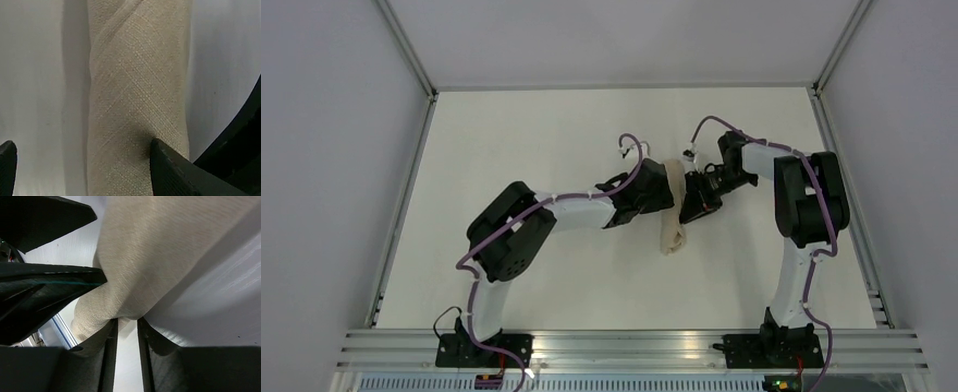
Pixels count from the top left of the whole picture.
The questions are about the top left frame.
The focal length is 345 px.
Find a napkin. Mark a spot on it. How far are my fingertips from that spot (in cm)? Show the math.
Where the fingertips would meet: pixel (79, 147), depth ≈ 14.9 cm
Napkin: pixel (137, 67), depth ≈ 14.7 cm
Forward = object depth − fingertip depth = 14.7 − 14.9 = -0.2 cm
Right of the fingertips ≈ 2.4 cm
Down from the fingertips ≈ -3.4 cm
Straight-line distance = √(forward² + right² + down²) = √((-0.2)² + 2.4² + (-3.4)²) = 4.2 cm
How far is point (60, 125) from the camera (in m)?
0.168
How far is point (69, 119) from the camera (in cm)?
17.0
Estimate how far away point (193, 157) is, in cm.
20.9
